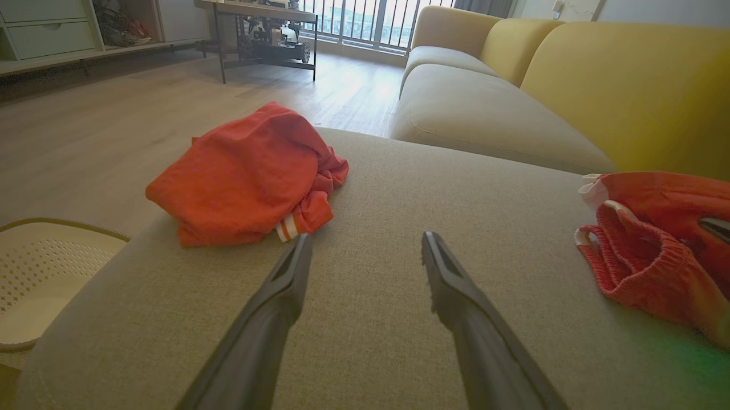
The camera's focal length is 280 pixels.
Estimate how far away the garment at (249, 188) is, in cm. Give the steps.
Real span ≈ 15.5 cm
Endpoints: (180, 240), (320, 137)
Apparent span = √((320 - 180)² + (240 - 137)²) = 174 px
Depth = focal length · real span / apparent span = 280 · 15.5 / 174 = 24.9 cm
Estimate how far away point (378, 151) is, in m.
0.43
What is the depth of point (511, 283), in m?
0.24
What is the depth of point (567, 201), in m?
0.36
